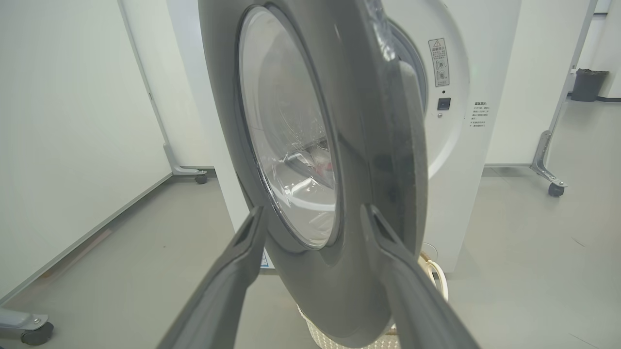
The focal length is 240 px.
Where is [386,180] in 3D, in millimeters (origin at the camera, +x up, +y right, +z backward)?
(2, 35, -109)

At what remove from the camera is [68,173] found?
0.778m

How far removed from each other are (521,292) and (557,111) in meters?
0.820

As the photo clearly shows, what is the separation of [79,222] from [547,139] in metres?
1.884

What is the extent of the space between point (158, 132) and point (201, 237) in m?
0.663

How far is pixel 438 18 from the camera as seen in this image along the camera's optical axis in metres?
0.362

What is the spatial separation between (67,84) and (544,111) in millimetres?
1778

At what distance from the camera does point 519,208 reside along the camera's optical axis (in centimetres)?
88.4

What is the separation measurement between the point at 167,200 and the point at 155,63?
0.628m

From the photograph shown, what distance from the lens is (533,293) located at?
57.1 cm

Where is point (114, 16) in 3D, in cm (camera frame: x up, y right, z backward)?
(68.2, -78.5, -90.1)

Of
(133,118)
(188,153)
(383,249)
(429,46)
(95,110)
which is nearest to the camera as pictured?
(383,249)

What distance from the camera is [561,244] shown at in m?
0.706

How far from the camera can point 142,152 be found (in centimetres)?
109.1

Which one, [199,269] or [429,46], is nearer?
[429,46]

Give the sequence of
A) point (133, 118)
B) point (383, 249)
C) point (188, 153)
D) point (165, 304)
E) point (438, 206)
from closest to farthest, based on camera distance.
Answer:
1. point (383, 249)
2. point (438, 206)
3. point (165, 304)
4. point (133, 118)
5. point (188, 153)

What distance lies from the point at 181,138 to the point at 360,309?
4.278 ft

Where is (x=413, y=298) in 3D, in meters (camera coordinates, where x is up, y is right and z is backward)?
(-0.032, 0.029, -0.066)

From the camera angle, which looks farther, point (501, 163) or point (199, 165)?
point (199, 165)

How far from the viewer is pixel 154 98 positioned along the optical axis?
1.117 m

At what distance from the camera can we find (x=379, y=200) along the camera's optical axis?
0.376ft

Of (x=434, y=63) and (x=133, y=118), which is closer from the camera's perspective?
(x=434, y=63)

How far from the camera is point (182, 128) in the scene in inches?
46.75
